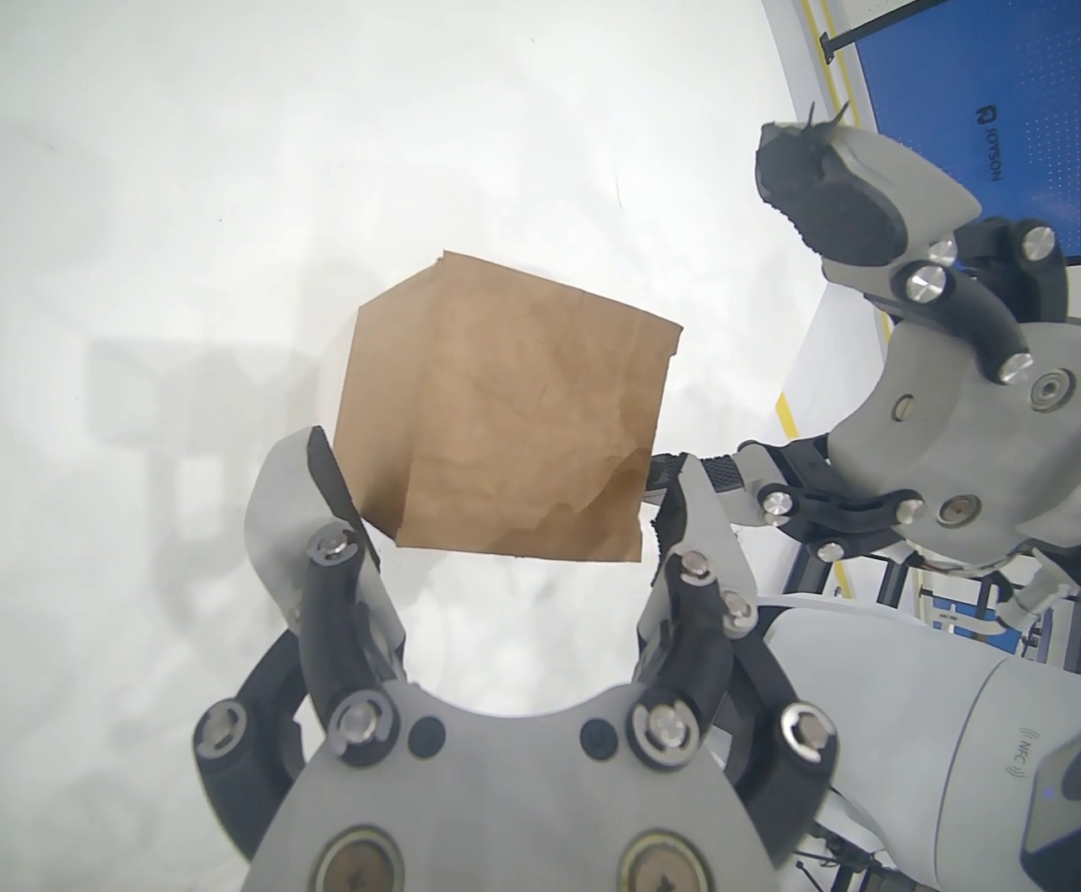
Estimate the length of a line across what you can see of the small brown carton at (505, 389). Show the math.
Real span ≈ 7.9 cm
Edge pixels: (476, 552), (527, 274)
Apparent span = √((527 − 476)² + (552 − 274)²) = 283 px
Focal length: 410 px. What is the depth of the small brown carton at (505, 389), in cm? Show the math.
Depth = focal length × real span ÷ apparent span = 410 × 7.9 ÷ 283 = 11.4 cm
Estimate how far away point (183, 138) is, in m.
0.127
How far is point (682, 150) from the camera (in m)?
0.296
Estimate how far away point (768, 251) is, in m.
0.398
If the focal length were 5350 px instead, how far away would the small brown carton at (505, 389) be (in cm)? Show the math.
Depth = focal length × real span ÷ apparent span = 5350 × 7.9 ÷ 283 = 149.3 cm
